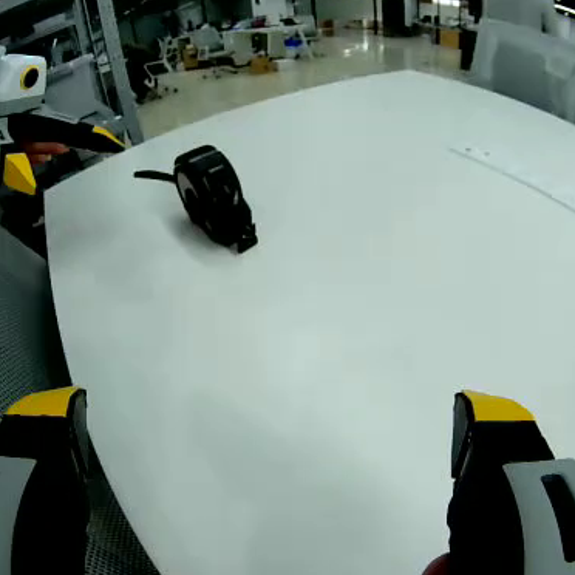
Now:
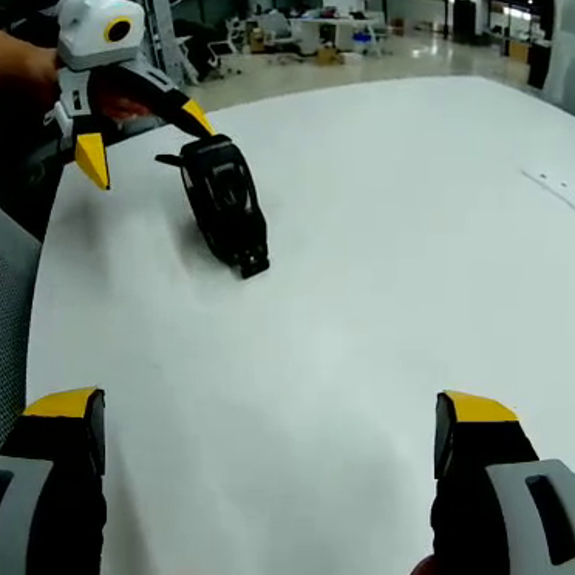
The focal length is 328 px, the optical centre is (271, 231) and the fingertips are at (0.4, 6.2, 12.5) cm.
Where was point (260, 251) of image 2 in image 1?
[249, 230]
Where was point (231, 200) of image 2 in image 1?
[225, 191]
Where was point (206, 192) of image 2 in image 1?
[204, 188]
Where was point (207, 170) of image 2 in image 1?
[204, 172]
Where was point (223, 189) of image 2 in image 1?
[218, 184]
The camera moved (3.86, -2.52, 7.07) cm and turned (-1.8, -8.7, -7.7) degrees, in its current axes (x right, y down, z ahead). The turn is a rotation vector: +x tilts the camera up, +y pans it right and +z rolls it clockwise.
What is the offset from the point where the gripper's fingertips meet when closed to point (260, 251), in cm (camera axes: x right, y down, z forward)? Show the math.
In image 1: (249, 230)
Lens distortion: small
With the camera's turn undone = (249, 230) rotated by (1.8, 8.7, 7.7) degrees = (300, 220)
Shift in x = 300 − 260 = 40 px
Pixels from centre = 300 − 271 = 29 px
Depth = (focal length × move right − pixels from centre × move ahead) / shift = (328 × 3.86 − 29 × 7.07) / 40 = (1266.08 − 205.03) / 40 = 1061.05 / 40 = 26.5 cm
Right of the camera = (x − centre x) × depth / focal length = (260 − 271) × 26.5 / 328 = -0.9 cm
Down from the camera = (y − centre y) × depth / focal length = (251 − 231) × 26.5 / 328 = 1.6 cm
Offset = (right, down, depth) − fingertips = (-0.9, 1.6, 26.5) − (0.4, 6.2, 12.5) = (-1.3, -4.6, 14.0) cm
Between the fingers? no
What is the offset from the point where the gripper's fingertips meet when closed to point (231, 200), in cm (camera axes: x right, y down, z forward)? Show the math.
In image 1: (225, 191)
Lens distortion: small
With the camera's turn undone = (225, 191) rotated by (1.8, 8.7, 7.7) degrees = (281, 178)
Shift in x = 281 − 231 = 50 px
Pixels from centre = 281 − 271 = 10 px
Depth = (focal length × move right − pixels from centre × move ahead) / shift = (328 × 3.86 − 10 × 7.07) / 50 = (1266.08 − 70.7) / 50 = 1195.38 / 50 = 23.9 cm
Right of the camera = (x − centre x) × depth / focal length = (231 − 271) × 23.9 / 328 = -2.9 cm
Down from the camera = (y − centre y) × depth / focal length = (200 − 231) × 23.9 / 328 = -2.3 cm
Offset = (right, down, depth) − fingertips = (-2.9, -2.3, 23.9) − (0.4, 6.2, 12.5) = (-3.3, -8.5, 11.4) cm
Between the fingers? no
